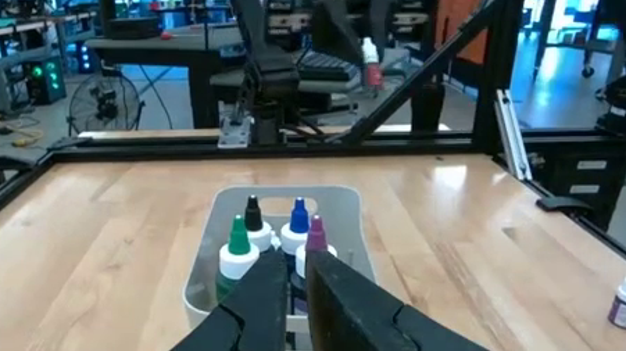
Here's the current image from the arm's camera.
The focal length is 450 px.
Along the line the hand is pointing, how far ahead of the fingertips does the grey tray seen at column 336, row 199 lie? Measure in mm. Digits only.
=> 307
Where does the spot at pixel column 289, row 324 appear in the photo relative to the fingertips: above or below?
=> below
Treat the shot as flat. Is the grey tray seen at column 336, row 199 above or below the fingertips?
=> above
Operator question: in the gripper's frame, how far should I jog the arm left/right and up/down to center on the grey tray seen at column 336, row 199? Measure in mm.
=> 73 right; 107 down
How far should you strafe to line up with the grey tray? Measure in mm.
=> 73 right
